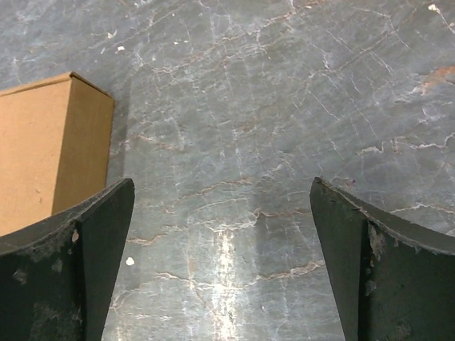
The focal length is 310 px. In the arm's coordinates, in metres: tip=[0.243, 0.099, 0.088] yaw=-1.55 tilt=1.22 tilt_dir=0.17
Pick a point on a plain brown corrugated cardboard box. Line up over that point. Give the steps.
Plain brown corrugated cardboard box: at (45, 161)
Where the gripper would land: (264, 207)
Offset right in the picture ≈ -0.152 m
Offset up in the picture ≈ 0.036 m
Picture right, in the arm's axes = (cos(yaw), sin(yaw)) = (cos(-1.55), sin(-1.55)) = (0.021, -1.000)
Picture up, in the arm's axes = (-sin(yaw), cos(yaw)) = (1.000, 0.021)
Move = offset right · picture right + offset up · picture up = -0.152 · (0.021, -1.000) + 0.036 · (1.000, 0.021) = (0.033, 0.153) m
Goal = tip + move = (0.243, 0.099) + (0.033, 0.153) = (0.276, 0.252) m
Distance to move = √(0.033² + 0.153²) = 0.157 m
Lined up before moving (within 0.02 m)? 0.157 ≥ 0.02, so no
